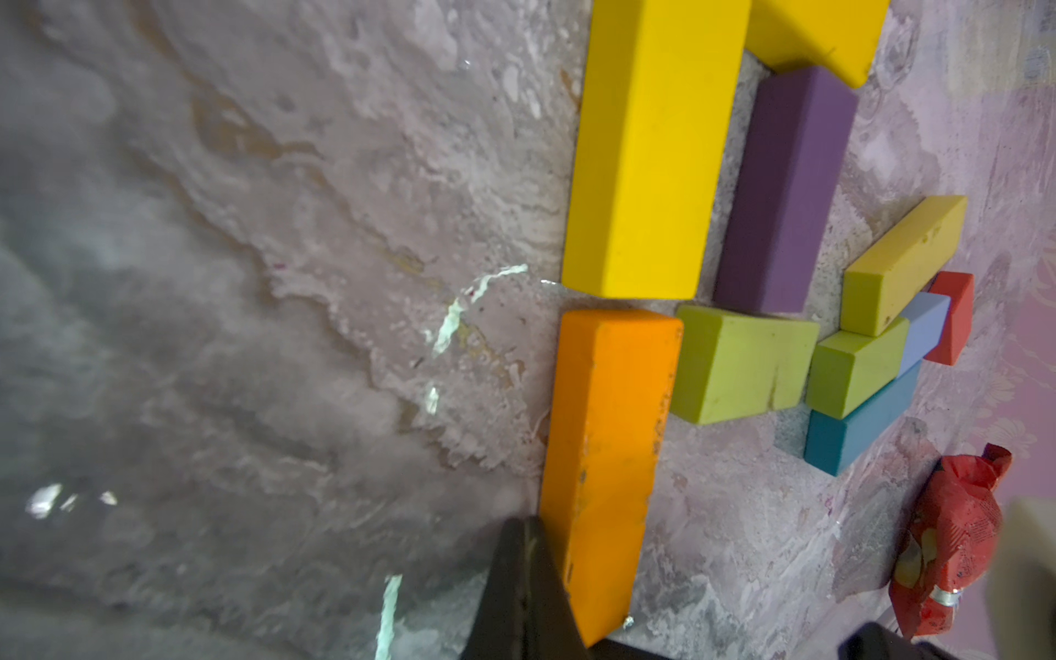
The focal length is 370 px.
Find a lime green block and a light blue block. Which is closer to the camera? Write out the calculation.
Lime green block: pixel (743, 366), depth ≈ 10.7 cm
Light blue block: pixel (925, 331), depth ≈ 19.7 cm
Depths: 10.7 < 19.7
Closer: lime green block
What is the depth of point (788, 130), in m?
0.10
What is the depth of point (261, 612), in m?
0.07
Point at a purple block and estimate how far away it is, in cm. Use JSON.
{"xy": [788, 194], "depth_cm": 10.0}
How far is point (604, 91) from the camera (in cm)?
7.1
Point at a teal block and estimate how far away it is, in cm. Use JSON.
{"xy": [862, 422], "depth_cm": 17.7}
